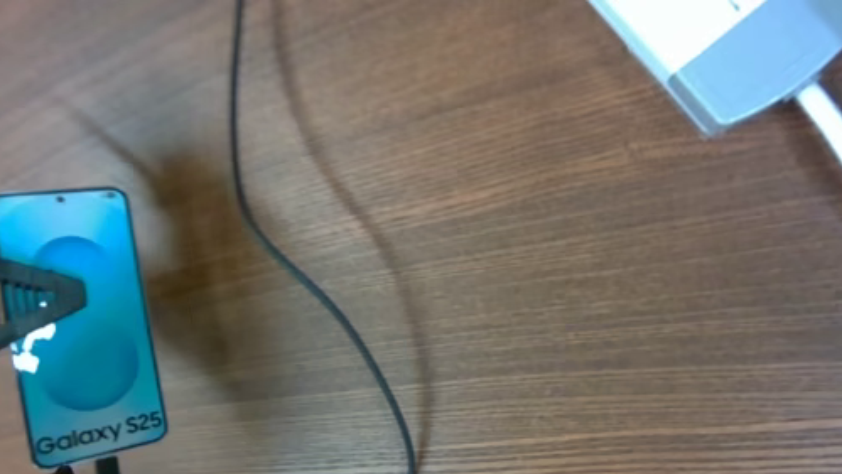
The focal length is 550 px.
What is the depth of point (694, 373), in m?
0.24
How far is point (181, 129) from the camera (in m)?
0.33
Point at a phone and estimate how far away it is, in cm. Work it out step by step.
Location: (85, 365)
Edge pixels: (54, 192), (101, 454)
Span in the image = √((101 − 54)² + (454 − 192)²) = 266 px
Real span ≈ 14.0 cm
Distance = focal length × real span / span in the image = 550 × 14.0 / 266 = 28.9 cm
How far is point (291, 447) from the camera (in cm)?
33.2
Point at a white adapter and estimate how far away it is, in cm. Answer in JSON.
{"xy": [738, 53], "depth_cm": 20.3}
